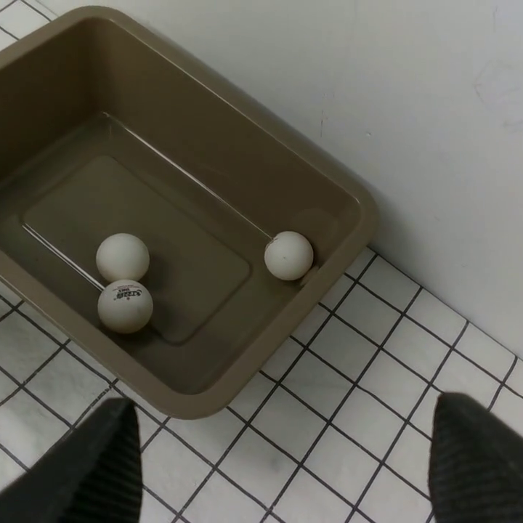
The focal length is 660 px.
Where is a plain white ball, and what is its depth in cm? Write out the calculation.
Position in the image: (289, 249)
Endpoints: (273, 274), (304, 237)
Span in pixels = √((304 - 273)² + (274 - 237)²) = 48 px
Actual span ≈ 3.9 cm
Distance from the camera = focal length × actual span / span in pixels = 660 × 3.9 / 48 = 53.6 cm
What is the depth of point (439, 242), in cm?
53.0
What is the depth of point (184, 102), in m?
0.545
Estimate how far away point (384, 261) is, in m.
0.582
